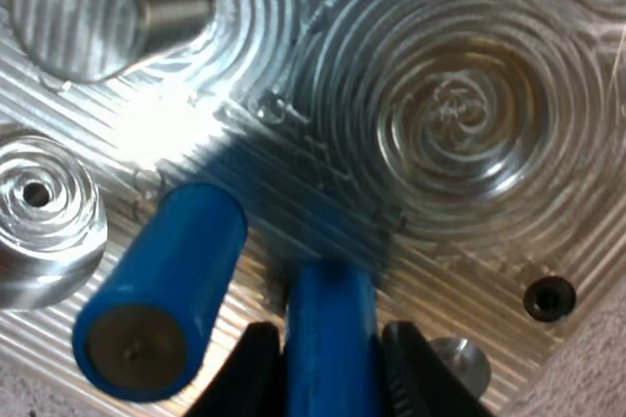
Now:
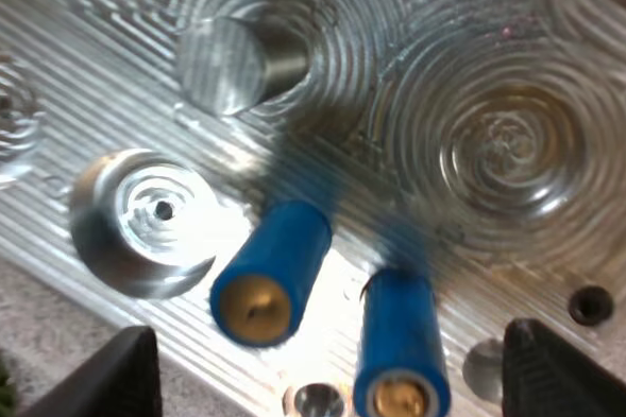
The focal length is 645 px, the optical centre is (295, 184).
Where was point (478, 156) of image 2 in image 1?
[422, 126]
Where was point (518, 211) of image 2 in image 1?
[468, 191]
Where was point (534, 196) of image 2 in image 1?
[486, 173]
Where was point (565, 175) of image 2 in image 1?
[523, 147]
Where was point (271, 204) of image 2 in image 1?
[170, 188]
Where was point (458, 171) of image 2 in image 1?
[399, 144]
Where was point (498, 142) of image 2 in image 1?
[445, 109]
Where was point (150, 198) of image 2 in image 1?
[16, 180]
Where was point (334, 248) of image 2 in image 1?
[251, 240]
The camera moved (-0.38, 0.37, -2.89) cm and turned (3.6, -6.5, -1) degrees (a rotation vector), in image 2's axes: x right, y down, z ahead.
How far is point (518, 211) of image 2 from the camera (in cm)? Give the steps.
Same point in image 1: (468, 191)
Lens distortion: small
Without the rotation = (468, 191) rotated by (-3.6, 6.5, 1) degrees = (549, 237)
Disparity in x = 549 - 518 = 31 px
Pixels from centre = 549 - 295 = 254 px
Depth = (focal length · move right - pixels from centre · move ahead) / disparity = (645 · (-0.38) - 254 · (-2.89)) / 31 = (-245.1 - (-734.06)) / 31 = 488.96 / 31 = 15.8 cm
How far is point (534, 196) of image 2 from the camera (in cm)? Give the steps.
Same point in image 1: (486, 173)
Lens distortion: small
Without the rotation = (486, 173) rotated by (-3.6, 6.5, 1) degrees = (569, 218)
Disparity in x = 569 - 534 = 35 px
Pixels from centre = 569 - 295 = 274 px
Depth = (focal length · move right - pixels from centre · move ahead) / disparity = (645 · (-0.38) - 274 · (-2.89)) / 35 = (-245.1 - (-791.86)) / 35 = 546.76 / 35 = 15.6 cm
